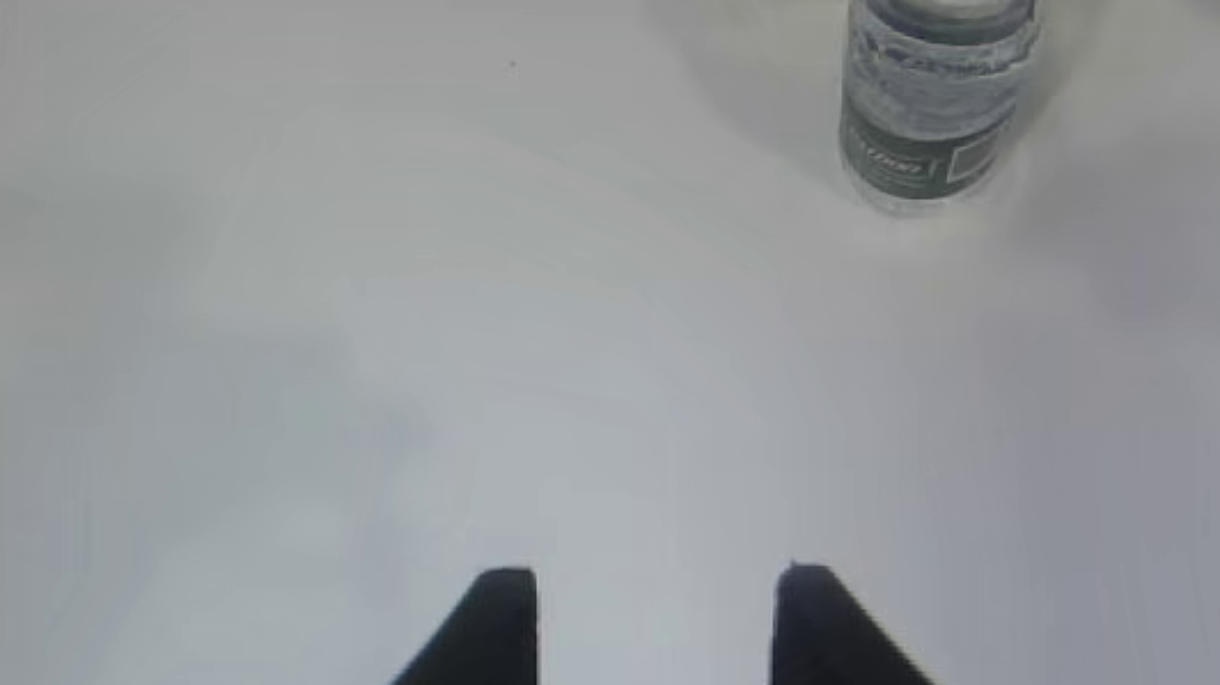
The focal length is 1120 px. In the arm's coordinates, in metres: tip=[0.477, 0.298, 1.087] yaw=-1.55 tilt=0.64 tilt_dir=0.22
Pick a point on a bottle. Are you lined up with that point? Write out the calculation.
Bottle: at (943, 10)
Going straight down, the gripper lands at: (765, 653)
Offset right in the picture ≈ 0.059 m
Offset up in the picture ≈ 0.172 m
Picture right, in the arm's axes = (cos(yaw), sin(yaw)) = (cos(-1.55), sin(-1.55)) = (0.021, -1.000)
Picture up, in the arm's axes = (-sin(yaw), cos(yaw)) = (1.000, 0.021)
Move = offset right × picture right + offset up × picture up = 0.059 × (0.021, -1.000) + 0.172 × (1.000, 0.021) = (0.173, -0.055) m
New position = tip + move = (0.477, 0.298) + (0.173, -0.055) = (0.650, 0.243) m
Length of the move = √(0.173² + (-0.055)²) = 0.182 m
Lined up (within 0.02 m)? 0.182 ≥ 0.02, so no
